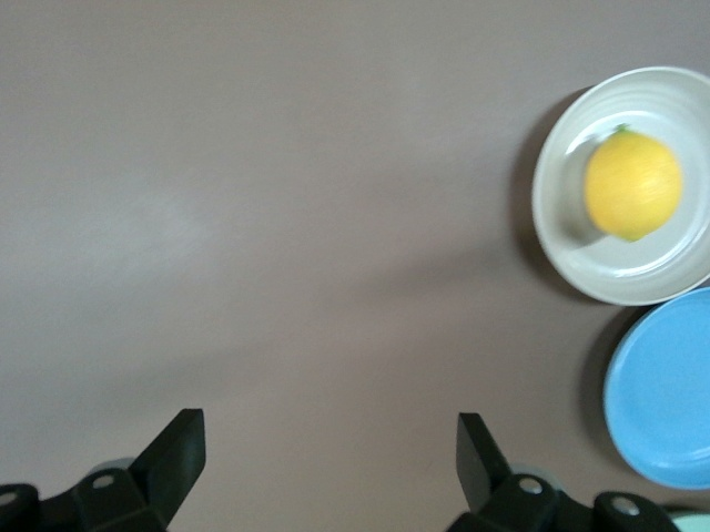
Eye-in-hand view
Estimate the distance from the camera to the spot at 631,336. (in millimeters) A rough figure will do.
382
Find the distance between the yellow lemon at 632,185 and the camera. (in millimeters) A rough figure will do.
318
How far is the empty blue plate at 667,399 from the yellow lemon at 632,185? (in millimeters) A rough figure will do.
226
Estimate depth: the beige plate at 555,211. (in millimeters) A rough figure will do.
370
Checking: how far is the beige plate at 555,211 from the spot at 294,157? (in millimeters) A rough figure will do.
228
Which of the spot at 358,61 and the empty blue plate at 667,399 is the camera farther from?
empty blue plate at 667,399
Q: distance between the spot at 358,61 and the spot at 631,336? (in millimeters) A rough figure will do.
338
